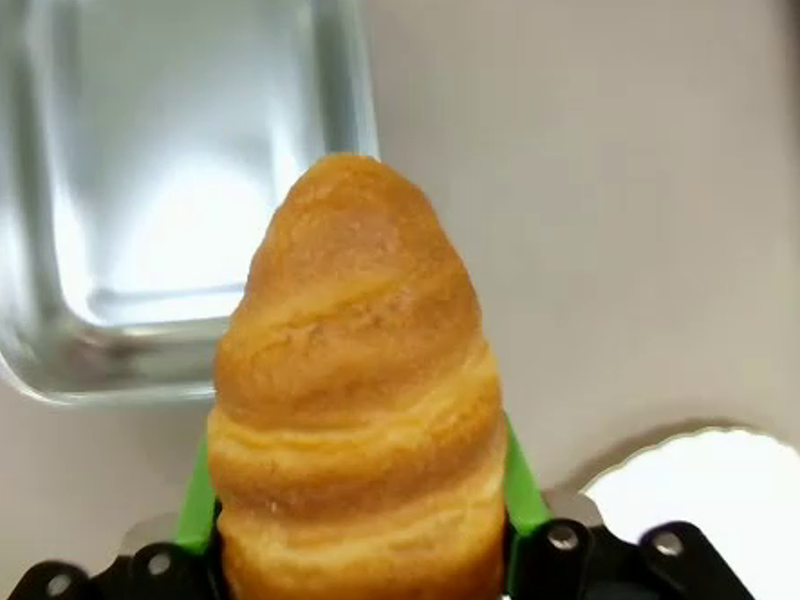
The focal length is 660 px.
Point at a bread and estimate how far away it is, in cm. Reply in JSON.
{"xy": [358, 425], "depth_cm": 9.8}
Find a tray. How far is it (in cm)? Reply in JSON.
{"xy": [161, 58], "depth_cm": 23.1}
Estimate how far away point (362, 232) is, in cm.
10.1
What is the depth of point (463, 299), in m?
0.104
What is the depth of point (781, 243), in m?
0.259
